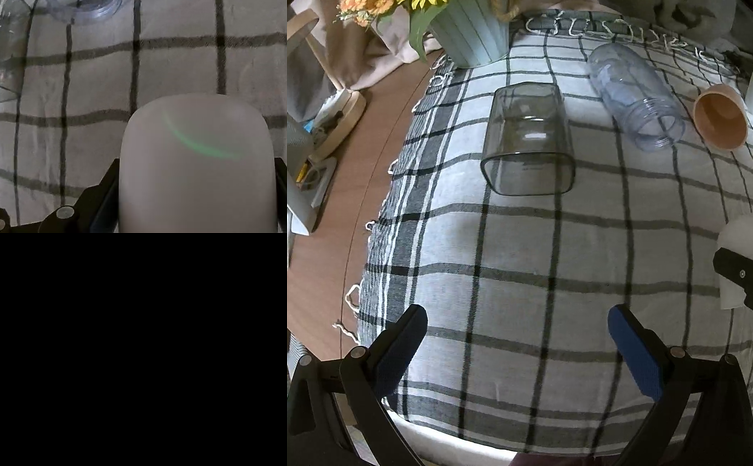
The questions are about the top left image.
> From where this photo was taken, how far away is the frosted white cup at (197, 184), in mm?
The z-distance from the camera to the frosted white cup at (197, 184) is 78 millimeters.
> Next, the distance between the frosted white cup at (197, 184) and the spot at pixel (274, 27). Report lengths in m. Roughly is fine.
In the real scene, the frosted white cup at (197, 184) and the spot at pixel (274, 27) are separated by 0.12 meters, point to point.
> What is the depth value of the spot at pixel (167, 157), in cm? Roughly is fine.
From the lens, the spot at pixel (167, 157) is about 8 centimeters away.
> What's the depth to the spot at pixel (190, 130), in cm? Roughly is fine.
Looking through the camera, the spot at pixel (190, 130) is about 8 centimeters away.
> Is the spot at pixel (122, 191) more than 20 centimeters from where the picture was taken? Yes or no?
no
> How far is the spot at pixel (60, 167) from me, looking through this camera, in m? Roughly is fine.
The spot at pixel (60, 167) has a depth from the camera of 0.18 meters.
